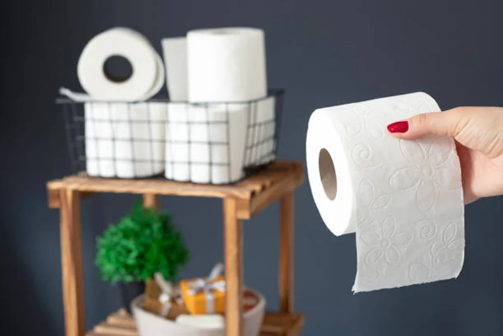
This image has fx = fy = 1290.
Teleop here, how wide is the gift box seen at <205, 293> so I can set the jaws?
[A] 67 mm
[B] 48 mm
A
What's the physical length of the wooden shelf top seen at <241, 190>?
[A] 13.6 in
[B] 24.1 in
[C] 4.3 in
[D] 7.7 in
A
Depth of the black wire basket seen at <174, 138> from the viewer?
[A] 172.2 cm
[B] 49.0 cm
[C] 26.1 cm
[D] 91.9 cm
A
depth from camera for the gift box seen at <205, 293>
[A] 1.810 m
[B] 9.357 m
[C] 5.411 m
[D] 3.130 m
A
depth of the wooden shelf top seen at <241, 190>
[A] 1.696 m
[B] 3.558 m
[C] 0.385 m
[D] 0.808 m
A
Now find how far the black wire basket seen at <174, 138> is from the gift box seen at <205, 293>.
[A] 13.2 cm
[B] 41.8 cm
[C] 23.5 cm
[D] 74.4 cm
C
